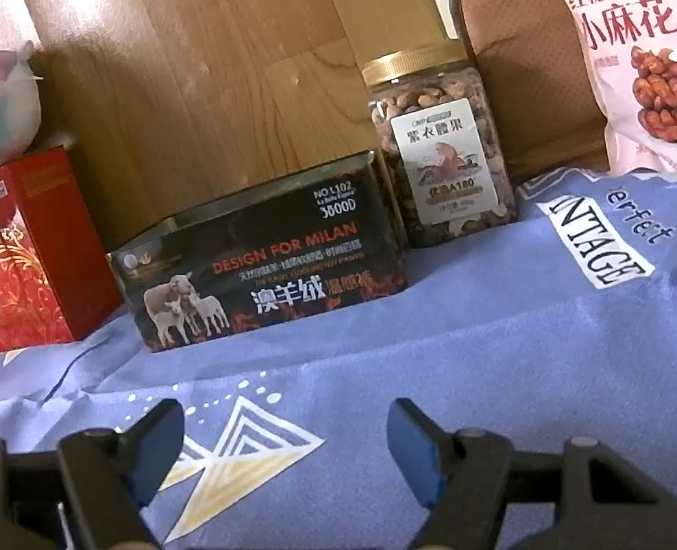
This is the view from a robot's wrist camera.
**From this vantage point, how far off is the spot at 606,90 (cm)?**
approximately 36.8 centimetres

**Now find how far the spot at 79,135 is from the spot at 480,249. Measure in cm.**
approximately 43.9 centimetres

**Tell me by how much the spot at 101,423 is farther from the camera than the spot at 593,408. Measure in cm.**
approximately 10.8 centimetres

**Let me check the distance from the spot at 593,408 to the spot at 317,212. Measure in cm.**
approximately 20.1 centimetres

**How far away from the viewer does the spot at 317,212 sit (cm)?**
approximately 31.2 centimetres

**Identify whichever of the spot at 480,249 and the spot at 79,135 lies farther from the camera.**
the spot at 79,135

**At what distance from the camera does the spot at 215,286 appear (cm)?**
approximately 33.6 centimetres

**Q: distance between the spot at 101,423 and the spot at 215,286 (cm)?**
approximately 11.8 centimetres

